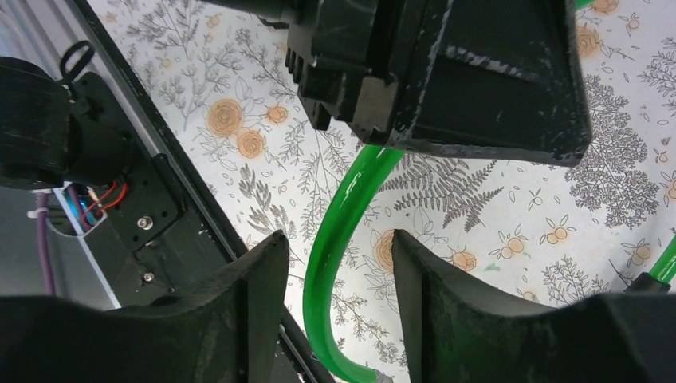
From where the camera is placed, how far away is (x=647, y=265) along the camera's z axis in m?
0.268

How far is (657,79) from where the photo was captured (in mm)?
280

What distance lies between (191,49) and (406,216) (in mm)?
283

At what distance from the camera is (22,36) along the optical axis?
408 millimetres

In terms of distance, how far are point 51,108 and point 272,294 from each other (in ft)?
0.860

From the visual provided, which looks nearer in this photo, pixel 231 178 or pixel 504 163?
pixel 504 163

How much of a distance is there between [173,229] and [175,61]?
0.178 metres

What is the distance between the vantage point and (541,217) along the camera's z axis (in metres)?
0.286

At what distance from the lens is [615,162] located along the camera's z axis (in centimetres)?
27.9

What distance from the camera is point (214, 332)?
6.3 cm

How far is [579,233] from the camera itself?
27.9cm

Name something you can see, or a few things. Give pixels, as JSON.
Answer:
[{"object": "cable", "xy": [335, 231]}]

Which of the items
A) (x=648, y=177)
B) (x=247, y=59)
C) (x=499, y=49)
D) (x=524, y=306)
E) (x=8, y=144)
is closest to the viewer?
(x=524, y=306)

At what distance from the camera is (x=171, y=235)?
0.344m

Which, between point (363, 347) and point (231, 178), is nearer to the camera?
point (363, 347)

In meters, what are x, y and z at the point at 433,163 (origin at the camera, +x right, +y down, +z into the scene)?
(0.082, -0.029, 0.307)

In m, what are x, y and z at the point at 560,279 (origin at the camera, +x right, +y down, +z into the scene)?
(0.178, 0.069, 0.279)

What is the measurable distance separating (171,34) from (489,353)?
426mm
